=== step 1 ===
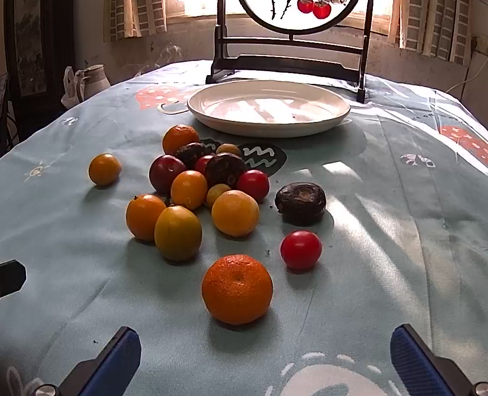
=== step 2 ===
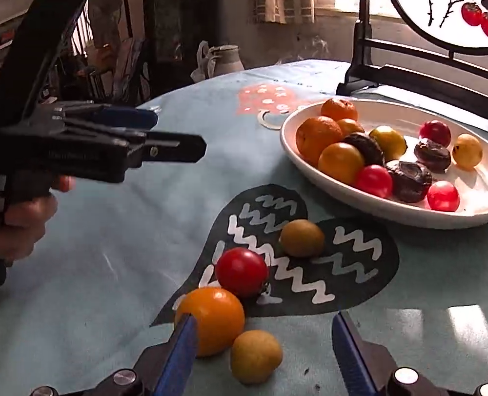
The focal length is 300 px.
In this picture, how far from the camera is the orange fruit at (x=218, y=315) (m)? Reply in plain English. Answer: The orange fruit at (x=218, y=315) lies at roughly 0.140 m from the camera.
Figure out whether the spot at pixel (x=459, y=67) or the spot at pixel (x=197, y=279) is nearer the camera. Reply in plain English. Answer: Comparing the spot at pixel (x=197, y=279) and the spot at pixel (x=459, y=67), the smaller distance from the camera belongs to the spot at pixel (x=197, y=279).
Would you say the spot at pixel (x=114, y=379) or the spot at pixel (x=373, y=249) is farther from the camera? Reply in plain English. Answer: Between the spot at pixel (x=114, y=379) and the spot at pixel (x=373, y=249), the one lying at greater depth is the spot at pixel (x=373, y=249).
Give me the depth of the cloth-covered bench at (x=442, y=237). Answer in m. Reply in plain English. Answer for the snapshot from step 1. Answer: From where the picture was taken, the cloth-covered bench at (x=442, y=237) is about 0.229 m away.
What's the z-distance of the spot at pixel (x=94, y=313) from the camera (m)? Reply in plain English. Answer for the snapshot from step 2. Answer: Relative to the camera, the spot at pixel (x=94, y=313) sits at a depth of 0.175 m.
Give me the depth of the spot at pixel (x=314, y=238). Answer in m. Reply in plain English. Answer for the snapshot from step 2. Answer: Relative to the camera, the spot at pixel (x=314, y=238) sits at a depth of 0.193 m.
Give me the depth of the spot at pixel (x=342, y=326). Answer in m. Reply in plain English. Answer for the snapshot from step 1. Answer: Judging by eye, the spot at pixel (x=342, y=326) is 0.168 m from the camera.
